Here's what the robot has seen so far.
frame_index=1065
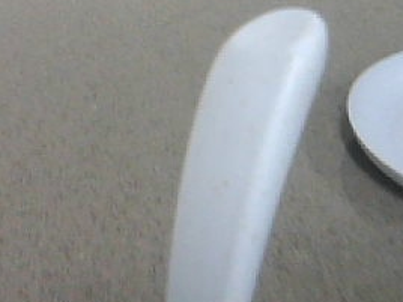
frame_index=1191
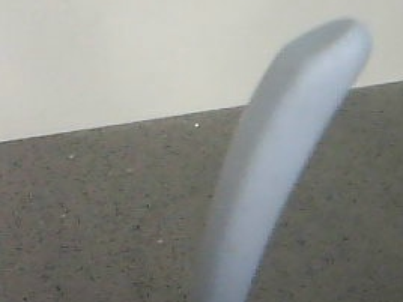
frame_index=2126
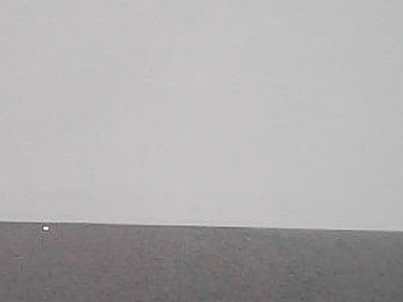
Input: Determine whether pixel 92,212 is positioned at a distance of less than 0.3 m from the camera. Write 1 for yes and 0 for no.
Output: 0
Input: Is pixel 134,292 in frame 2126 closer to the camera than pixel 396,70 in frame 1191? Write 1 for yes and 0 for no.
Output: 1
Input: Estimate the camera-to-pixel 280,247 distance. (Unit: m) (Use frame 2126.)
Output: About 0.623 m
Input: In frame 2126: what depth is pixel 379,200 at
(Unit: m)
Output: About 0.683 m
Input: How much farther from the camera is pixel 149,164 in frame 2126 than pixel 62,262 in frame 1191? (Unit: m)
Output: 0.172 m
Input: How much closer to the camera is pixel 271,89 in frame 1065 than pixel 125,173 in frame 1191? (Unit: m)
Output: 0.493 m
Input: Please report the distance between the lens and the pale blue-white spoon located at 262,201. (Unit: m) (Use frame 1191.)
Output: About 0.087 m
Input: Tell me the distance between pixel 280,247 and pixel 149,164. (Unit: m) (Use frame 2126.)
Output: About 0.145 m
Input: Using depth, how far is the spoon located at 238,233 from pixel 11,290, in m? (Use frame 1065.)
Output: About 0.415 m
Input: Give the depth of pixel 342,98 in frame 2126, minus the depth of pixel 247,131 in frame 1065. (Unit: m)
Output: 0.572 m
